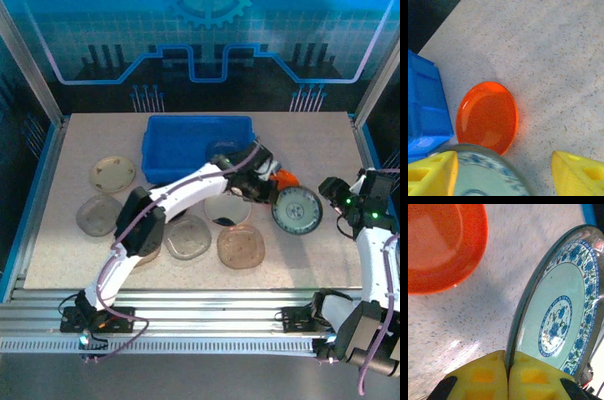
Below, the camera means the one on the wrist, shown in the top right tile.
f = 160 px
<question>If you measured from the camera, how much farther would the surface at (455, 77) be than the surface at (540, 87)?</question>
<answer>0.129 m</answer>
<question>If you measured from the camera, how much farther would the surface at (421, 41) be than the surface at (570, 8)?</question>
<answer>0.242 m</answer>
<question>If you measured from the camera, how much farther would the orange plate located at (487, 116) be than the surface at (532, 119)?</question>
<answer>0.047 m</answer>
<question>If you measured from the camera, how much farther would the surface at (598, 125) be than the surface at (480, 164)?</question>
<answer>0.057 m</answer>
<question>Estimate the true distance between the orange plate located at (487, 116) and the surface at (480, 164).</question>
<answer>0.160 m</answer>
